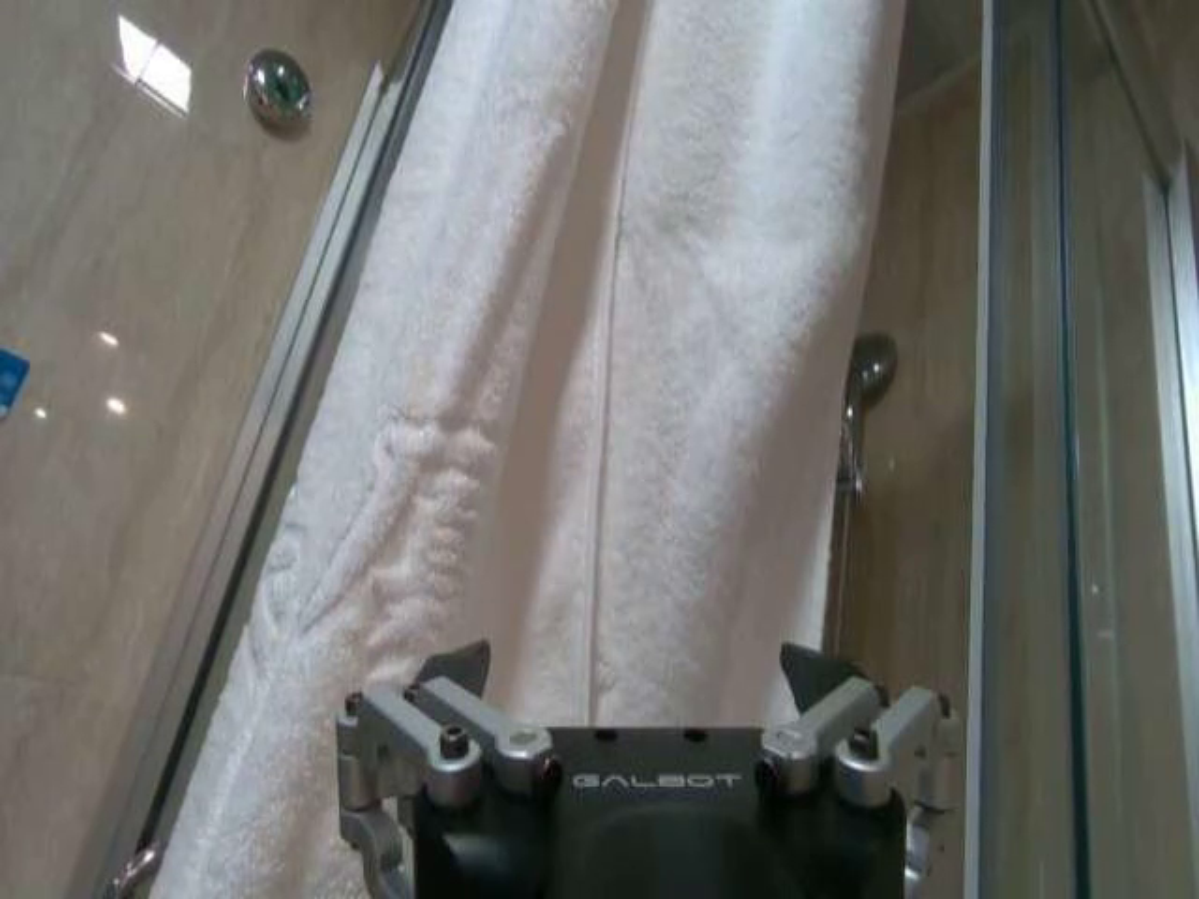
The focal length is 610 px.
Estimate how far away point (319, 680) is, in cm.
25.1
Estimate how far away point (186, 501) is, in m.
0.832
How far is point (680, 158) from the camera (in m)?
0.393
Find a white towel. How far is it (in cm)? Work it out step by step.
Position in the image: (568, 463)
Endpoints: (328, 381), (827, 548)
Size in the image = sqrt((827 - 328)**2 + (548 - 381)**2) = 526 px
Physical size ~ 31.5 cm
Distance = focal length * physical size / size in the image = 610 * 31.5 / 526 = 36.5 cm
